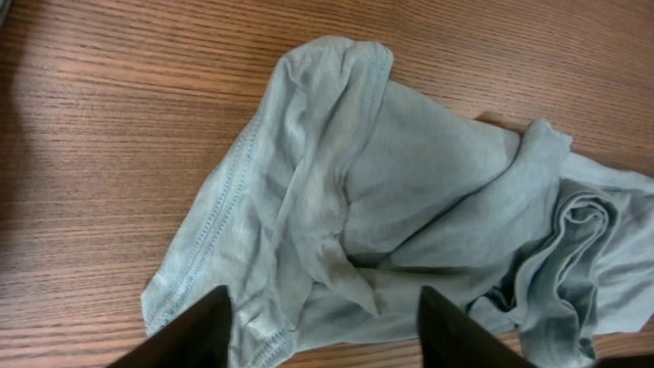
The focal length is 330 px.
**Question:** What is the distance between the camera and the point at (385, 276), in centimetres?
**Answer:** 20.0 centimetres.

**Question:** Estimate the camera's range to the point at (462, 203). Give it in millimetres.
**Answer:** 206 millimetres.

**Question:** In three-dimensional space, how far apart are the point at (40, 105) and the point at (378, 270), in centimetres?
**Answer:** 18.7 centimetres.

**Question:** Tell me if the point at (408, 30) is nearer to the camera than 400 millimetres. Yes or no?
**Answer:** Yes.

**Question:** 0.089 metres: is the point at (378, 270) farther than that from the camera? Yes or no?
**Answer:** Yes.

